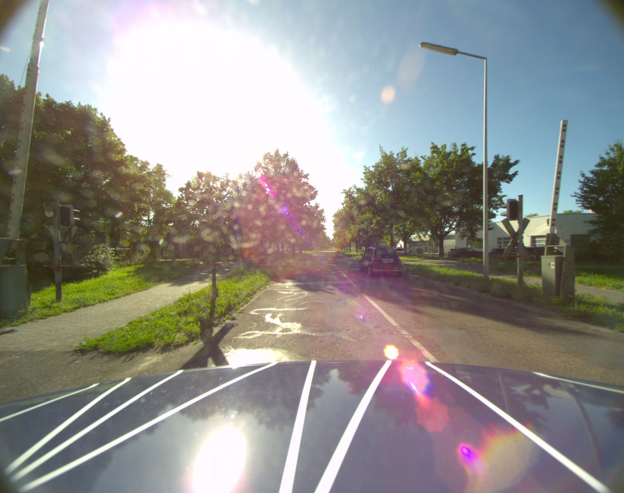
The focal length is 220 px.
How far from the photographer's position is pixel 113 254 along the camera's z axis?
12945mm

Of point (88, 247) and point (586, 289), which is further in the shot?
point (88, 247)

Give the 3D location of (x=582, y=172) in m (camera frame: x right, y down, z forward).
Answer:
(20.55, -5.60, 16.64)

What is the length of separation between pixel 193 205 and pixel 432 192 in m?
28.2

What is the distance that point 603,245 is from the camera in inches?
589

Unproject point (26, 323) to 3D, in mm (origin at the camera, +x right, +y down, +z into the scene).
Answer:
(-6466, 1744, 5083)

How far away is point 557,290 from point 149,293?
487 inches

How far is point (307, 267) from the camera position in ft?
59.0

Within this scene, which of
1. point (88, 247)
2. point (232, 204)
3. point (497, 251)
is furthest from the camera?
point (232, 204)

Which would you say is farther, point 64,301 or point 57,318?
point 64,301

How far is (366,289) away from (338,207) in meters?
42.0

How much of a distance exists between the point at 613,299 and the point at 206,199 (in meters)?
32.6

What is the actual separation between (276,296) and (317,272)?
672 cm

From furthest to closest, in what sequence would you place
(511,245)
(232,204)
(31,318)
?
(232,204) → (511,245) → (31,318)

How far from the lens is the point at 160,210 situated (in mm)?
35114

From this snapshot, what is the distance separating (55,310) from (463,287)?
41.1ft

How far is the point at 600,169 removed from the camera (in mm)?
15471

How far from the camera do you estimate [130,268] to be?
1726 centimetres

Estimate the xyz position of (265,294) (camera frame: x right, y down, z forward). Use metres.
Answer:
(-1.69, 1.74, 8.06)

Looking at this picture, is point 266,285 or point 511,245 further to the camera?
point 266,285

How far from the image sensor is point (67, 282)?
10.3m

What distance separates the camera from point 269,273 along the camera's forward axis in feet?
43.5

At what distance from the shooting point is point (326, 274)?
12744 millimetres
